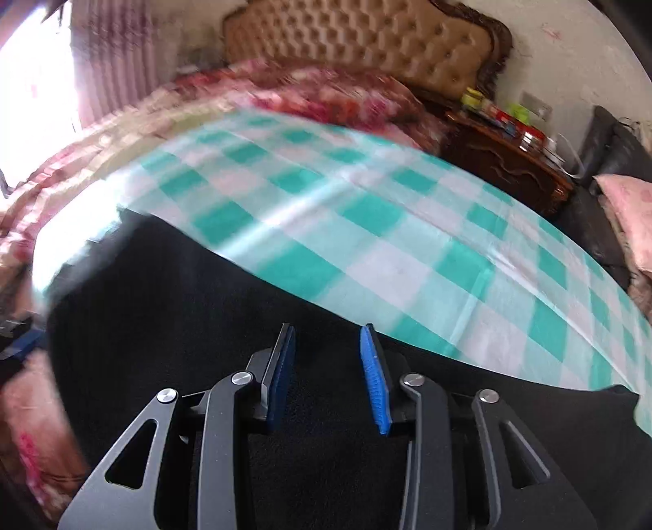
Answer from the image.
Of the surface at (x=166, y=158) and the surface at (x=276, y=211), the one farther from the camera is the surface at (x=166, y=158).
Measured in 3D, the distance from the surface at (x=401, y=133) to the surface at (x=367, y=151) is 485 mm.
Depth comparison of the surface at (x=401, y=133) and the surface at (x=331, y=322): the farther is the surface at (x=401, y=133).
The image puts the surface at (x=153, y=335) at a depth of 124 mm.
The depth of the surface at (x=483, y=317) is 166 mm.
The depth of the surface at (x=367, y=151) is 341 mm.
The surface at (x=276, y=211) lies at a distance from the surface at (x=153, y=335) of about 156 mm.
